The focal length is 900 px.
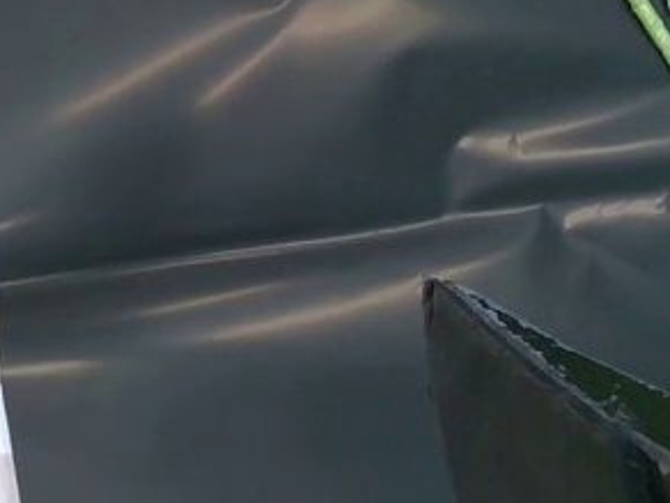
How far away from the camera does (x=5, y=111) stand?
0.904ft

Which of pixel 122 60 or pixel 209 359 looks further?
pixel 209 359

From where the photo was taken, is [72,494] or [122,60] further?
[72,494]

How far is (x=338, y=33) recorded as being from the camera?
0.29 m

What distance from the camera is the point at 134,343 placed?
301mm

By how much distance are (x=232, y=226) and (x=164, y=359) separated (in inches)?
2.02

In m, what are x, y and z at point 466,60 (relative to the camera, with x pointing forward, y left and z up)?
(0.303, -0.044, 0.064)

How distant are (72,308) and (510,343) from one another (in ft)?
0.68

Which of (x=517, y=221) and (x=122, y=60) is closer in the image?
(x=122, y=60)

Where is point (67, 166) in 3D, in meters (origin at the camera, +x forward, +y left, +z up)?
(0.283, 0.087, 0.027)

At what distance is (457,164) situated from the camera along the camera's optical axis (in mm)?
310

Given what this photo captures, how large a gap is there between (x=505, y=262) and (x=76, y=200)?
5.83 inches

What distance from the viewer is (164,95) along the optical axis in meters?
0.29

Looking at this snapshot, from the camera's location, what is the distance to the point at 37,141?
11.00 inches

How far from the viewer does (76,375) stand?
300mm

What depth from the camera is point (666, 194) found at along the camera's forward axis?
328 mm

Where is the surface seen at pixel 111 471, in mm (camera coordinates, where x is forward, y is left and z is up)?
(310, 77, -76)

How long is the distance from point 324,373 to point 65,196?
10.7 cm

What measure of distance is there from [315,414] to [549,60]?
5.69 inches

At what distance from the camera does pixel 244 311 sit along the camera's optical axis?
30.7 cm

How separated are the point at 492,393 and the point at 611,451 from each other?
0.108 feet
